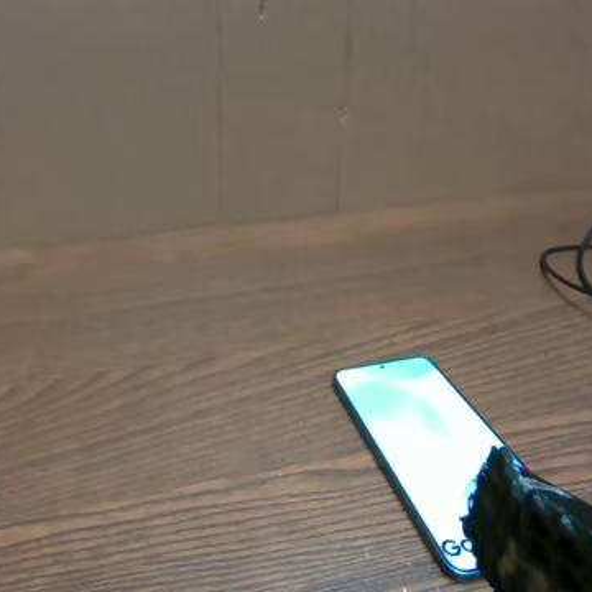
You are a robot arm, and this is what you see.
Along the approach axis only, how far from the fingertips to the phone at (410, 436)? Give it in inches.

about 7.1 inches

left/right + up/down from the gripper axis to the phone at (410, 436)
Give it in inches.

4.3 inches to the right, 5.7 inches down

